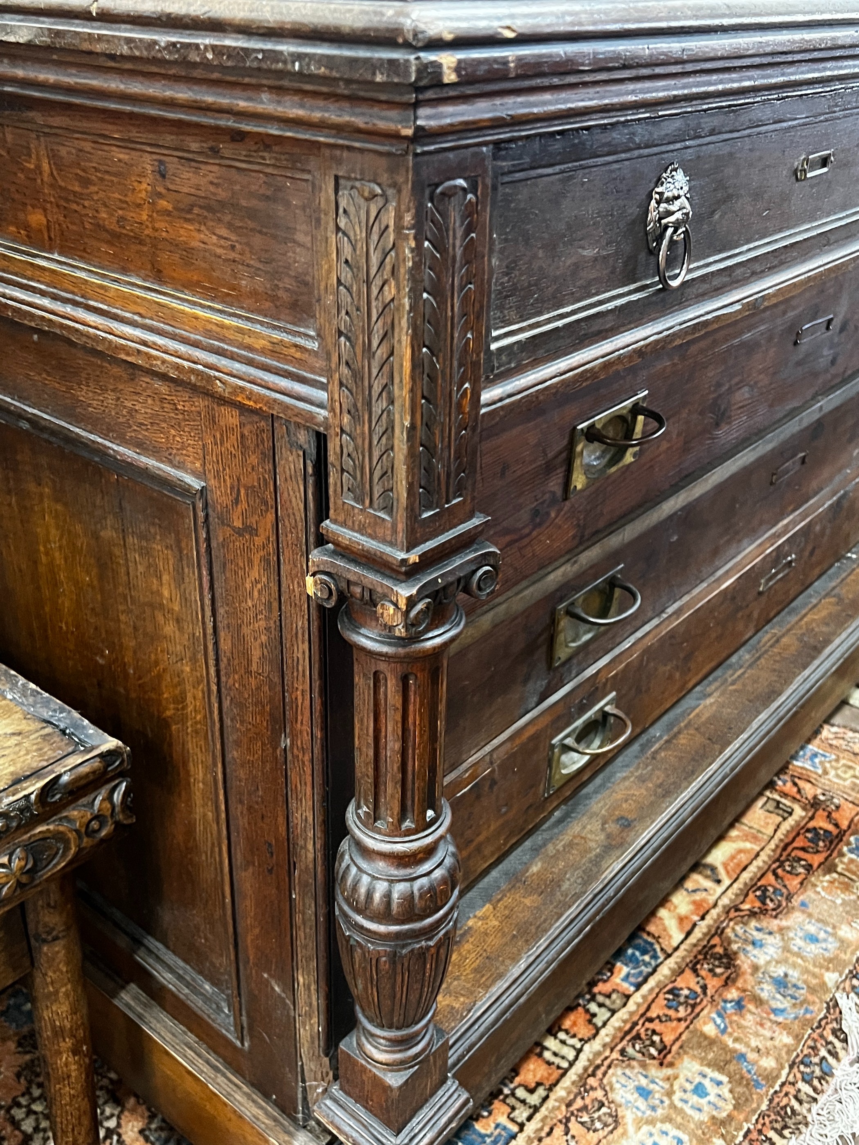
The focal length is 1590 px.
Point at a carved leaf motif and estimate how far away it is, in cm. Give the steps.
Position in the image: (364, 344)
Opposite edges: (362, 183), (369, 508)
Size in pixels = √((369 - 362)² + (508 - 183)²) = 325 px
Physical size ≈ 21.6 cm
Depth = focal length × physical size / size in pixels = 1590 × 21.6 / 325 = 105.7 cm
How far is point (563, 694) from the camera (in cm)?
156.3
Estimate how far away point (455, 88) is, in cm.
97.7
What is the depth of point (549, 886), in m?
1.623
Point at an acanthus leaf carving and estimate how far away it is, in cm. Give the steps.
Position in the image: (448, 344)
Opposite edges: (439, 508), (455, 179)
Size in pixels = √((455 - 439)² + (508 - 179)²) = 329 px
Physical size ≈ 21.9 cm
Depth = focal length × physical size / size in pixels = 1590 × 21.9 / 329 = 105.8 cm
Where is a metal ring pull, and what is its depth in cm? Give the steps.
Position in the image: (670, 222)
Opposite edges: (670, 164), (670, 288)
Size in pixels = 288 - 164 = 124 px
Physical size ≈ 9.8 cm
Depth = focal length × physical size / size in pixels = 1590 × 9.8 / 124 = 125.7 cm
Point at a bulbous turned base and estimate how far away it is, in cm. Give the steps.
Position in the image: (396, 935)
Opposite edges: (392, 1069), (399, 838)
Size in pixels = √((399 - 392)² + (1069 - 838)²) = 231 px
Physical size ≈ 18.4 cm
Depth = focal length × physical size / size in pixels = 1590 × 18.4 / 231 = 126.6 cm
